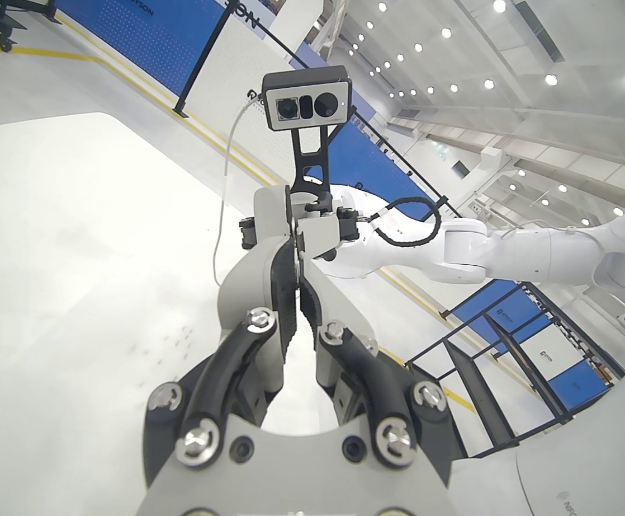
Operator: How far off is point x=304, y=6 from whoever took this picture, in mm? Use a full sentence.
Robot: Point x=304, y=6 has a depth from the camera of 4345 mm.
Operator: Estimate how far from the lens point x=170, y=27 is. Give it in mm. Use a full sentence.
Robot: From where the picture was taken, point x=170, y=27 is about 2427 mm away.
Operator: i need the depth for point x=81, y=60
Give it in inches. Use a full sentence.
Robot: Measured from the camera, point x=81, y=60 is 82.7 in away.
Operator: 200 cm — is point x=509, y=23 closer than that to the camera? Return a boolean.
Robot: false
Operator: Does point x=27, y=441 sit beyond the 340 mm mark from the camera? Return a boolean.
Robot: false
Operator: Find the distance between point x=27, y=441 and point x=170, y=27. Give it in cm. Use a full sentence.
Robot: The segment joining point x=27, y=441 and point x=170, y=27 has a length of 346.1 cm.
